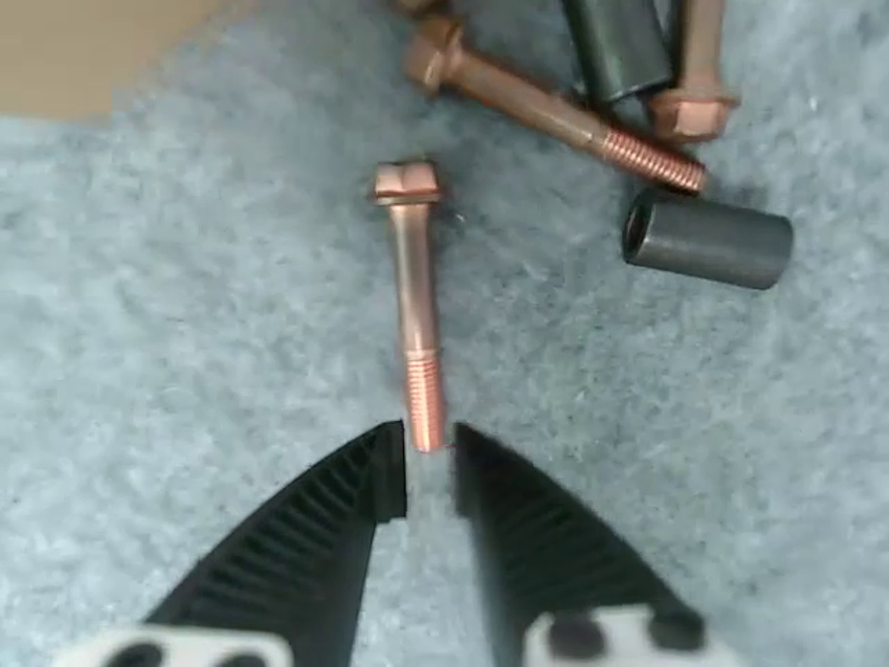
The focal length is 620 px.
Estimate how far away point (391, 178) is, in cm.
14.4
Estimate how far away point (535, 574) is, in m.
0.087
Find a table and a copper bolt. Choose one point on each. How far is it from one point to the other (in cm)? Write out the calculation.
Table: pixel (196, 320), depth ~ 16.9 cm
Copper bolt: pixel (413, 298), depth ~ 15.4 cm
Difference across the image ~ 5.9 cm
Depth difference = 16.9 - 15.4 = 1.5 cm
Distance = sqrt(difference across the image**2 + depth difference**2) = sqrt(5.9**2 + 1.5**2) = 6.1 cm
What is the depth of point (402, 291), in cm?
15.5
